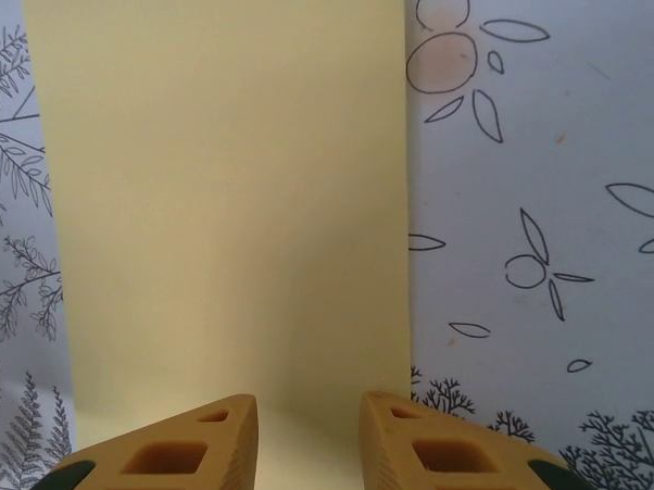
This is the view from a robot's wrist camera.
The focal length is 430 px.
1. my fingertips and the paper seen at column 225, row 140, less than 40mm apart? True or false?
False
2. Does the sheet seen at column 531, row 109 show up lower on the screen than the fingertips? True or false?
False
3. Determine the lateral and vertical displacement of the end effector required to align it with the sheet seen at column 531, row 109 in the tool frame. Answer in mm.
Right by 39mm; up by 63mm
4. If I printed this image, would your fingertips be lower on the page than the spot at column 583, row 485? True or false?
False
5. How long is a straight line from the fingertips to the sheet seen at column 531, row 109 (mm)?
75mm
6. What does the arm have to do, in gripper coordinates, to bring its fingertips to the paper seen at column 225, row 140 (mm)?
Left by 19mm; up by 53mm; forward by 32mm
